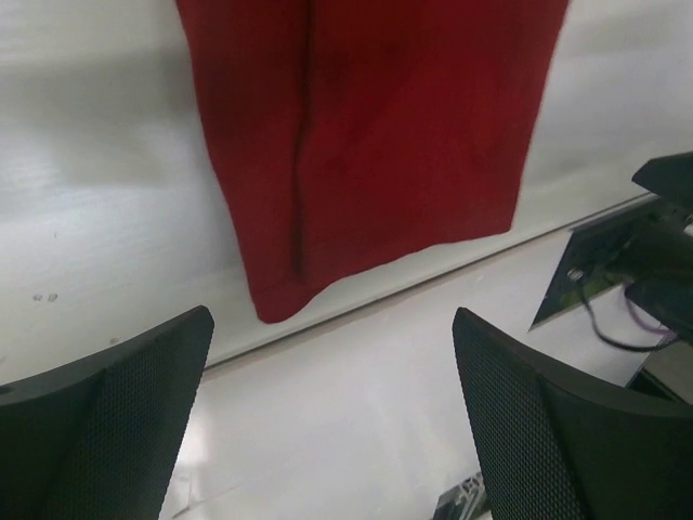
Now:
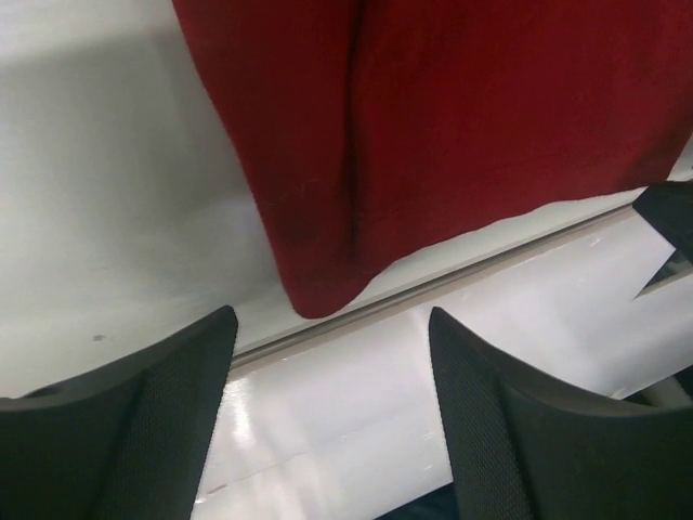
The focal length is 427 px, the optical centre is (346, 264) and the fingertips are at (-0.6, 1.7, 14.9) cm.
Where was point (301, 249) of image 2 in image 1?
[263, 268]
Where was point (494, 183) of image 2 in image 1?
[392, 229]
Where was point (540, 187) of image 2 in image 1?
[425, 231]
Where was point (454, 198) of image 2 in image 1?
[366, 238]
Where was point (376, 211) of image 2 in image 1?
[315, 244]
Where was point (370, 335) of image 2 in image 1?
[315, 348]
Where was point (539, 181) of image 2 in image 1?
[423, 227]
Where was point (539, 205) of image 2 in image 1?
[426, 245]
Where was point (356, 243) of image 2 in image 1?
[302, 265]
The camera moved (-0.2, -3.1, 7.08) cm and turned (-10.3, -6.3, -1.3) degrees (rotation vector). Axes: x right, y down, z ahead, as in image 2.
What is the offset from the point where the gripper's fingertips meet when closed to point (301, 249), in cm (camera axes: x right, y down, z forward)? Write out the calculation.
Match in image 1: (263, 268)
Lens distortion: small
Without the rotation = (263, 268) rotated by (10.3, 6.3, 1.3) degrees = (311, 190)
Shift in y = 190 - 249 = -59 px
Pixels from centre = 190 - 264 = -74 px
Depth = (focal length * move down - pixels from centre * move ahead) / shift = (427 * (-3.1) - (-74) * 7.08) / (-59) = (-1323.7 - (-523.92)) / (-59) = -799.78 / (-59) = 13.6 cm
Right of the camera = (x - centre x) * depth / focal length = (301 - 346) * 13.6 / 427 = -1.4 cm
Down from the camera = (y - centre y) * depth / focal length = (249 - 264) * 13.6 / 427 = -0.5 cm
From the fingertips = (right, down, depth) - fingertips = (-1.4, -0.5, 13.6) - (-0.6, 1.7, 14.9) = (-0.8, -2.2, -1.3) cm
Is that point where the fingertips would close? no
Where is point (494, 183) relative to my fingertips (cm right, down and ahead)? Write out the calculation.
Match in image 1: (392, 229)
Lens distortion: small
Without the rotation = (392, 229) rotated by (10.3, 6.3, 1.3) degrees = (444, 150)
Shift in x = 444 - 494 = -50 px
Pixels from centre = 444 - 346 = 98 px
Depth = (focal length * move right - pixels from centre * move ahead) / shift = (427 * (-0.2) - 98 * 7.08) / (-50) = (-85.4 - 693.84) / (-50) = -779.24 / (-50) = 15.6 cm
Right of the camera = (x - centre x) * depth / focal length = (494 - 346) * 15.6 / 427 = 5.4 cm
Down from the camera = (y - centre y) * depth / focal length = (183 - 264) * 15.6 / 427 = -3.0 cm
From the fingertips = (right, down, depth) - fingertips = (5.4, -3.0, 15.6) - (-0.6, 1.7, 14.9) = (6.0, -4.7, 0.7) cm
Is that point where the fingertips would close? no
